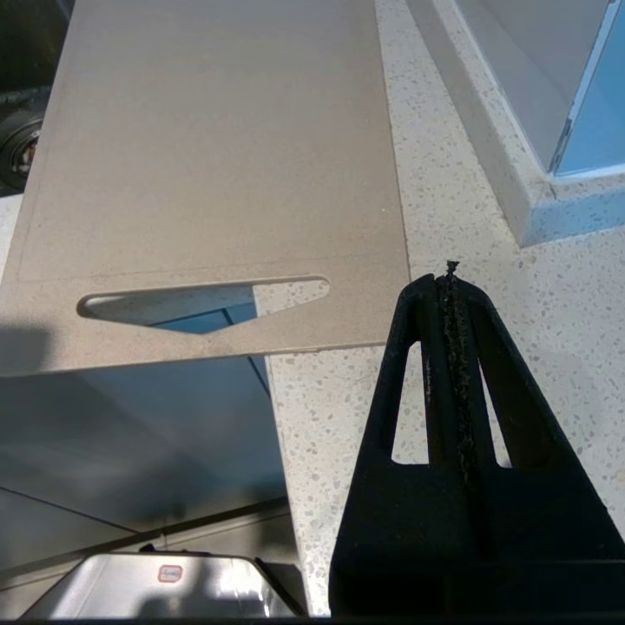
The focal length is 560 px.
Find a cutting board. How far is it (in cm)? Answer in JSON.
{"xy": [211, 179], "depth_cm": 37.6}
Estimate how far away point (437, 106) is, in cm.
41.0
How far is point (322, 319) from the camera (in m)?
0.327
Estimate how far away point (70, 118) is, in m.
0.400
